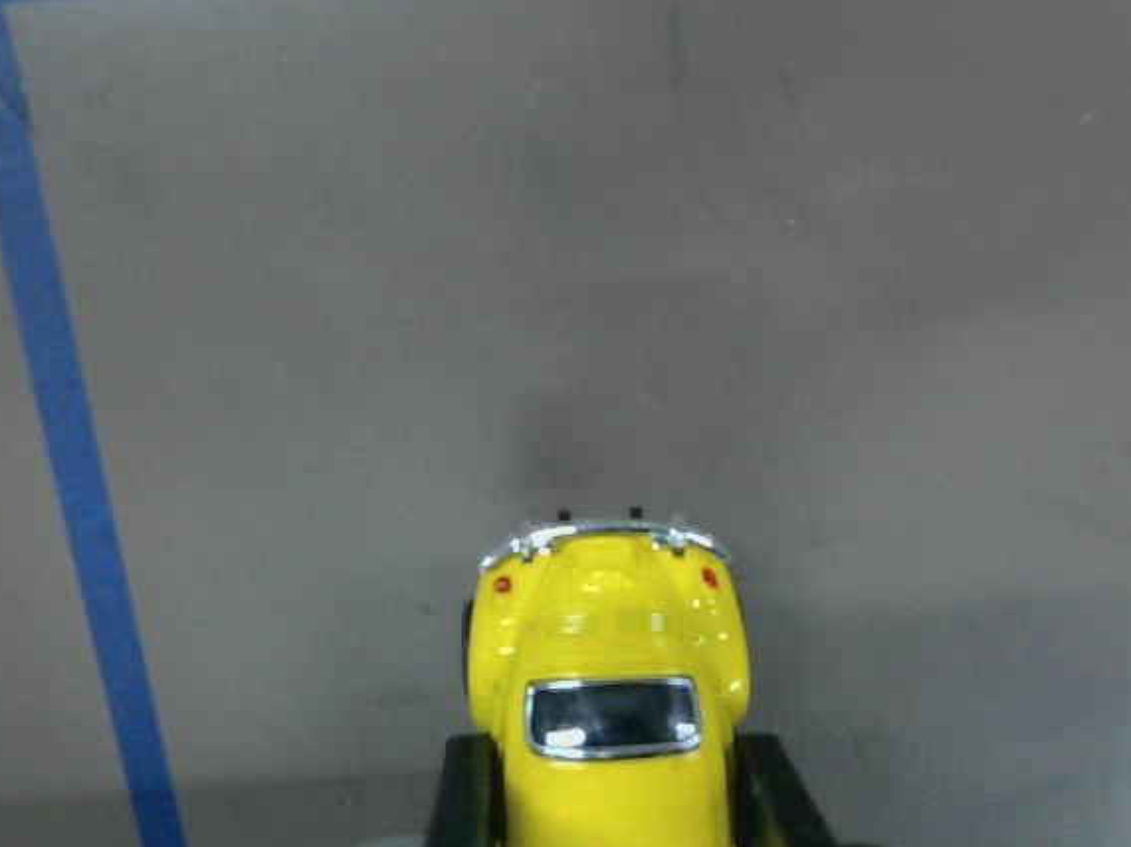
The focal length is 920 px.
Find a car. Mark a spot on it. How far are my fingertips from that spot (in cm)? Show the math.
Where the fingertips would meet: at (612, 788), depth: about 16.0 cm
Car: at (605, 644), depth: about 14.0 cm
Forward = object depth - fingertip depth = 14.0 - 16.0 = -2.0 cm
Right of the fingertips: about -0.3 cm
Down from the fingertips: about -2.9 cm
Straight-line distance = sqrt(forward^2 + right^2 + down^2) = sqrt((-2.0)^2 + (-0.3)^2 + (-2.9)^2) = 3.5 cm
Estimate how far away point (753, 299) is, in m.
0.17
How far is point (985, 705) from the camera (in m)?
0.20
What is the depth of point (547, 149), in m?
0.17
